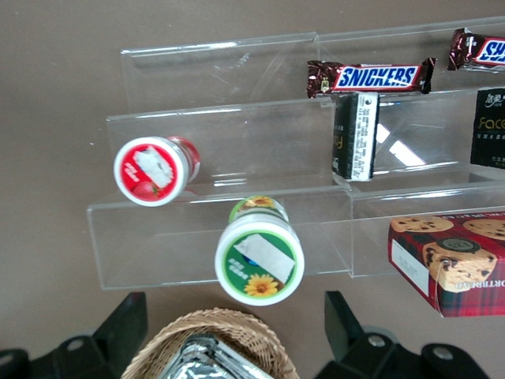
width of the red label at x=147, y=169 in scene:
4 centimeters
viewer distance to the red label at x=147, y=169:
23 centimeters
